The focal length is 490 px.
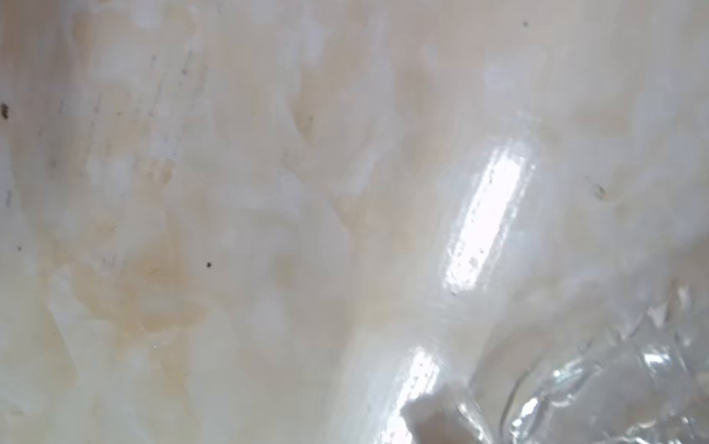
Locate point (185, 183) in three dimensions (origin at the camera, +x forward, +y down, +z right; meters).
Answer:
(0.147, -0.011, -0.054)

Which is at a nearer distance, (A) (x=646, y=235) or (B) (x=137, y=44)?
(B) (x=137, y=44)

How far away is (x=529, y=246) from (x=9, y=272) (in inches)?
6.64

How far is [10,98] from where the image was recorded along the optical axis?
13.6cm

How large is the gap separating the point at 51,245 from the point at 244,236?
63mm

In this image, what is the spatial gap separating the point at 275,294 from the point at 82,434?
0.085 metres

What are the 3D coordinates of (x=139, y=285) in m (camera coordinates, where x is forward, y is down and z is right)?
(0.151, 0.019, -0.071)

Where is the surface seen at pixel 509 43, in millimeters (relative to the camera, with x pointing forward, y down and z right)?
(151, -49, 43)

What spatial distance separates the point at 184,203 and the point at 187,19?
0.169 ft

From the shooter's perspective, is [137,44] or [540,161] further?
[540,161]

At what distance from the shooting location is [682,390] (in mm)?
178

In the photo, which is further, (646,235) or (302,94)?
(646,235)

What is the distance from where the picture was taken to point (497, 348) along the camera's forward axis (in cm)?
16.8

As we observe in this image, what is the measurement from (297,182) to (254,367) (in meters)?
0.060

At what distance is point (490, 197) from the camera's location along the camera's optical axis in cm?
15.9

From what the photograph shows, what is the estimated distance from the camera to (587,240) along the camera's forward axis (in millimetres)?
165

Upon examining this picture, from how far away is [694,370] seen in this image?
0.177 metres

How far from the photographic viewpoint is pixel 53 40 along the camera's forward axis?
5.30 inches

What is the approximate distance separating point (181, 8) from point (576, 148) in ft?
0.408

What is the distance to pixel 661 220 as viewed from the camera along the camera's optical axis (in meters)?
0.167

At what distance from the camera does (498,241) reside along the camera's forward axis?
16.2cm
